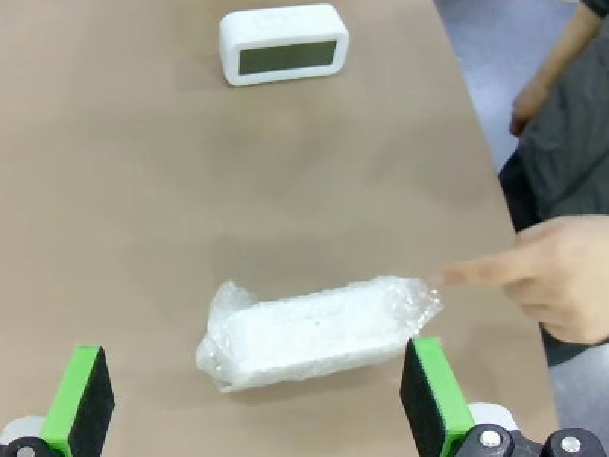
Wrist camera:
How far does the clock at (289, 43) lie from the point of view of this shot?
Approx. 56.7 cm
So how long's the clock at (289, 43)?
Approx. 13.8 cm
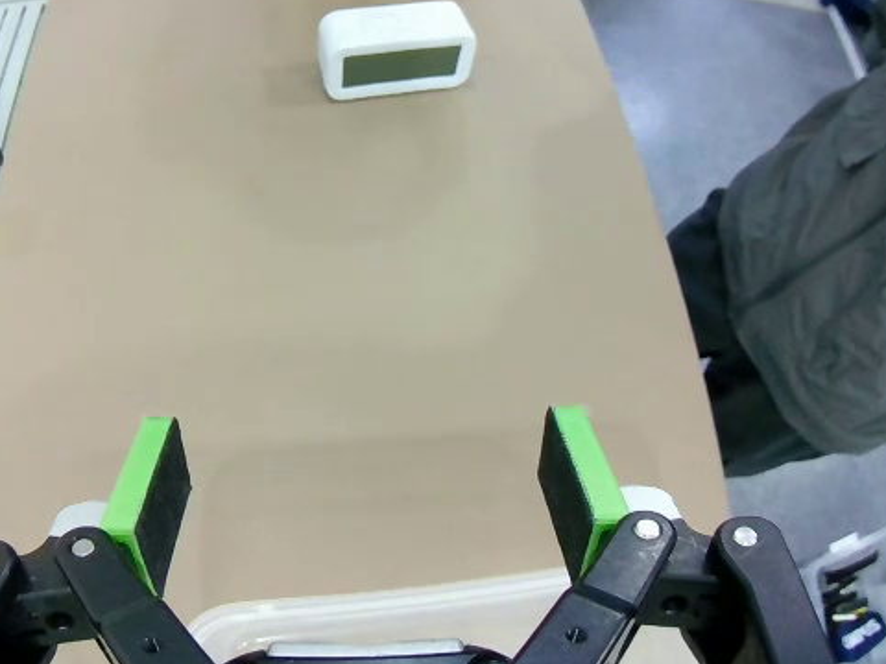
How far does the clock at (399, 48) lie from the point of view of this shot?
Approx. 56.6 cm
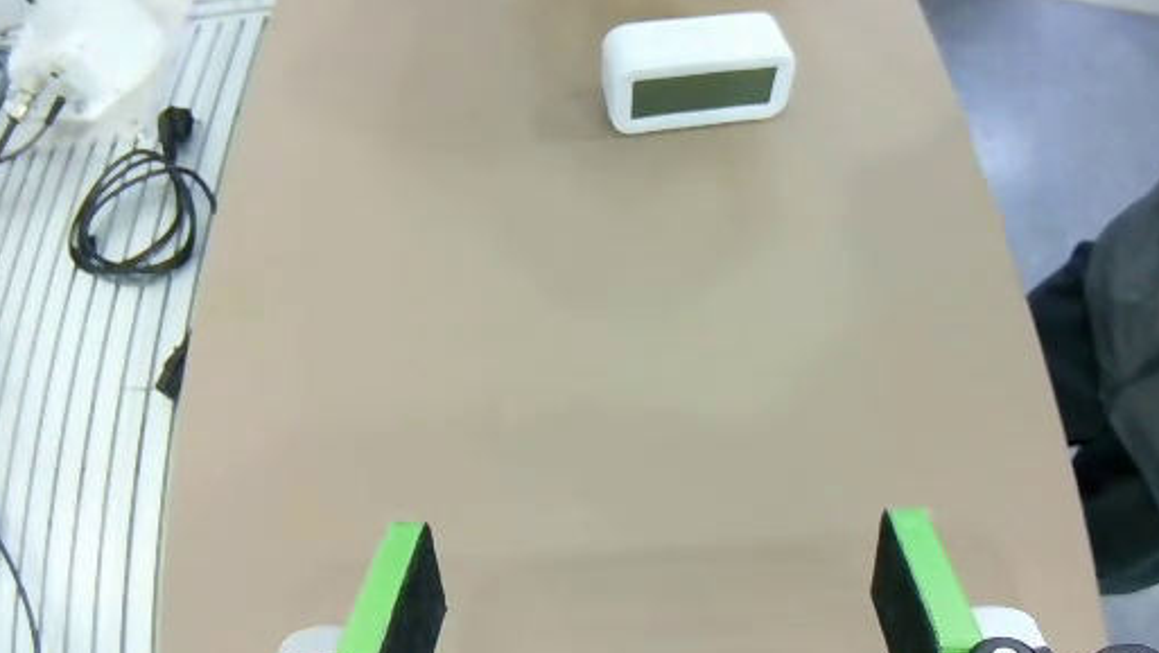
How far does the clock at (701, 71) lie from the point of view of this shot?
Approx. 56.6 cm
